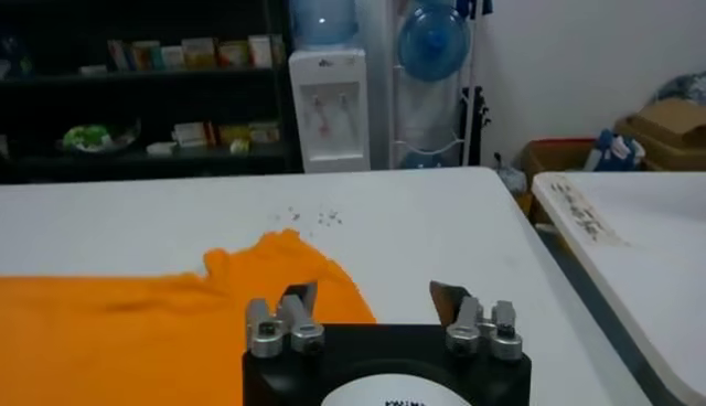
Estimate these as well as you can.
Operator: camera to the point at x=424, y=95 distance pls
Use meters. No need to be exact.
Robot: approx. 1.8 m
Operator: Find the distance between the point at x=201, y=373 and the camera. Use meters. No need to be exact.
Robot: approx. 0.3 m
Operator: depth from camera for the point at x=483, y=182
Use meters. No need to be exact.
Robot: approx. 0.6 m
Operator: I'd like to know the distance between the point at x=424, y=95 and the point at x=201, y=373. Use meters. No need to be exact.
Robot: approx. 1.7 m
Operator: Is the point at x=0, y=156 less than 1 m from the camera? True or false?
Robot: false
Operator: Distance of the point at x=97, y=56 relative to the point at x=22, y=166 in meters? No need to be exact.
Robot: approx. 0.6 m
Operator: Range to the point at x=97, y=56 in meters? No need to be exact.
Robot: approx. 1.8 m
